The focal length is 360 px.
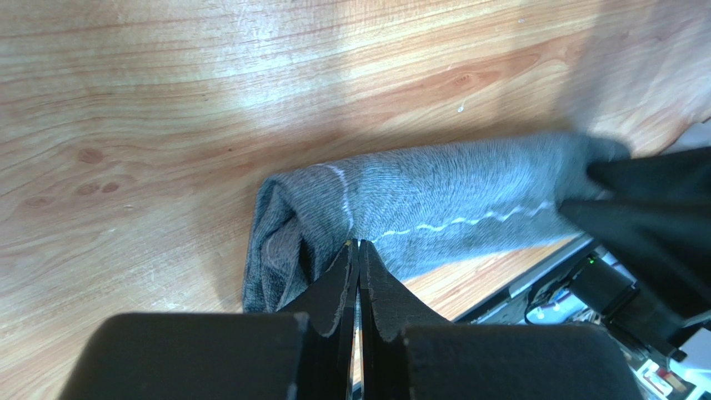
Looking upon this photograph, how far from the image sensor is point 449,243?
0.189m

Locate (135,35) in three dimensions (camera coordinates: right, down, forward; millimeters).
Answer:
(-55, -41, 86)

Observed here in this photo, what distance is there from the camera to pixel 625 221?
0.617 feet

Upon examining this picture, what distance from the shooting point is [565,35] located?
18.3cm

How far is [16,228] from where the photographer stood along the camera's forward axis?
0.097m

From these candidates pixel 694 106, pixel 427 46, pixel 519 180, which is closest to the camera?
pixel 427 46

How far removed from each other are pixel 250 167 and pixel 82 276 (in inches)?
2.54

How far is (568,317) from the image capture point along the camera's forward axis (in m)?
0.523

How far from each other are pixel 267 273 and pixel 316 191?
0.035 m

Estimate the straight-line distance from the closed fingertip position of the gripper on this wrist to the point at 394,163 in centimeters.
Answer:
3.9

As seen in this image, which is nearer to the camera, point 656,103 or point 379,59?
point 379,59

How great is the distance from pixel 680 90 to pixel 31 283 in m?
0.476

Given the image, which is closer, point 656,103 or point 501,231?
point 501,231

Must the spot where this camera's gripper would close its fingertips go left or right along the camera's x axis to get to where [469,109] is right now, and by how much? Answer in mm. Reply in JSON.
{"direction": "right", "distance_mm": 54}

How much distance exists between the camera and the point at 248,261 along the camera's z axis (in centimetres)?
13.7

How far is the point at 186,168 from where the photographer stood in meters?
0.114

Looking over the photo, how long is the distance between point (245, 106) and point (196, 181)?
0.030m

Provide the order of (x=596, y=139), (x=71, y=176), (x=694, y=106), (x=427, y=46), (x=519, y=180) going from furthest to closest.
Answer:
(x=694, y=106), (x=596, y=139), (x=519, y=180), (x=427, y=46), (x=71, y=176)

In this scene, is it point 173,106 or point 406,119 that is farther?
point 406,119

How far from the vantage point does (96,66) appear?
0.086 meters

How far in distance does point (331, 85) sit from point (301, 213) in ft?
0.150

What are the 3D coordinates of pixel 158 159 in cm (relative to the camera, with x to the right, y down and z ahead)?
(-6.1, -1.3, 10.7)

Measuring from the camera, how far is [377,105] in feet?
0.466

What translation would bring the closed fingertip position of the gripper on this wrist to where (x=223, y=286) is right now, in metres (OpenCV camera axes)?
(-0.058, 0.017, 0.005)

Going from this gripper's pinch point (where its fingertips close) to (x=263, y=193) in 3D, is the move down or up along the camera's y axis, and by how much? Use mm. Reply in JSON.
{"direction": "up", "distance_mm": 23}

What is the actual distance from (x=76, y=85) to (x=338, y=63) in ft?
0.240

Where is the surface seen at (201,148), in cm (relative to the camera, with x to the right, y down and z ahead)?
(-5.0, -1.7, 11.3)
